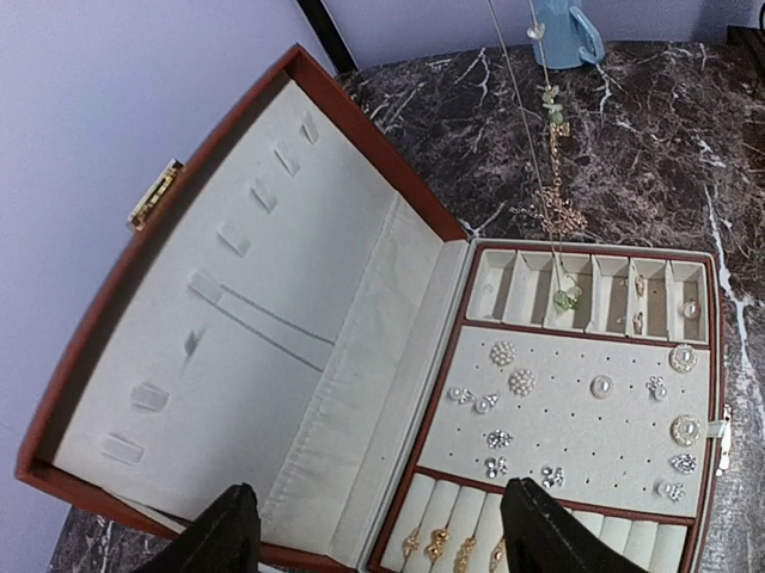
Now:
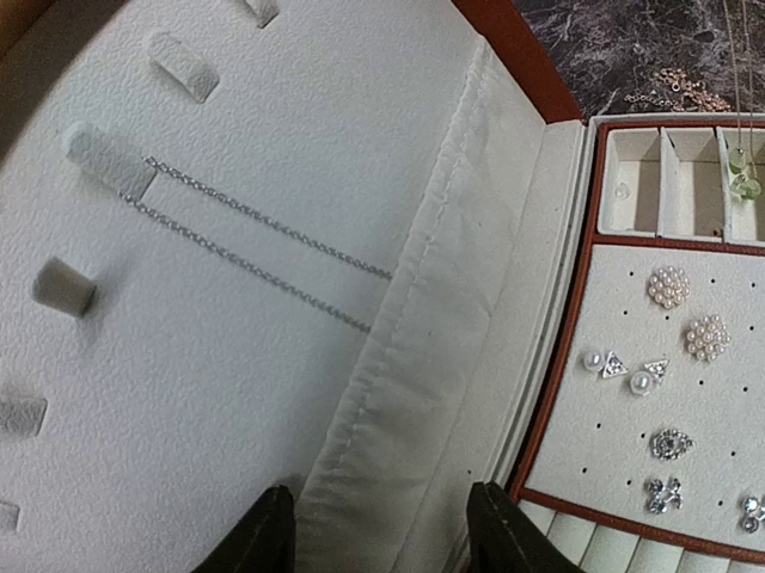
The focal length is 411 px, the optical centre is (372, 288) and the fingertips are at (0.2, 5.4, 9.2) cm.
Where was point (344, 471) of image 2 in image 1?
[308, 447]
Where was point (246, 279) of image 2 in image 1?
[262, 343]
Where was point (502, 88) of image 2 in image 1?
[408, 226]
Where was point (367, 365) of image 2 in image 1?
[321, 390]
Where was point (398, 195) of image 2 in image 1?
[340, 299]
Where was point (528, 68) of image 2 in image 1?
[429, 210]
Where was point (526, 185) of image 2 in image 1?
[425, 285]
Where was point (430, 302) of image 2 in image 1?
[356, 358]
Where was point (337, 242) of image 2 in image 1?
[307, 326]
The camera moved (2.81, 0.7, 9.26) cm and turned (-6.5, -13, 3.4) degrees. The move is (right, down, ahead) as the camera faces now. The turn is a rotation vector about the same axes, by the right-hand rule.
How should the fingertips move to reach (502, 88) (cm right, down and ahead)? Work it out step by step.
Same point in image 1: (408, 226)
Lens distortion: too large to triangulate
Estimated depth ~ 15.5 cm
Right of the camera ~ 5.6 cm
Down from the camera ~ -8.5 cm
Offset = (right, down, depth) - fingertips = (5.6, -8.5, 15.5) - (0.2, 5.4, 9.2) = (5.4, -13.9, 6.3) cm
Between the fingers? no
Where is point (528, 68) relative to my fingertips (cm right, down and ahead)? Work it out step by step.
Same point in image 1: (429, 210)
Lens distortion: too large to triangulate
Estimated depth ~ 15.0 cm
Right of the camera ~ 6.7 cm
Down from the camera ~ -9.4 cm
Offset = (right, down, depth) - fingertips = (6.7, -9.4, 15.0) - (0.2, 5.4, 9.2) = (6.5, -14.8, 5.8) cm
Between the fingers? no
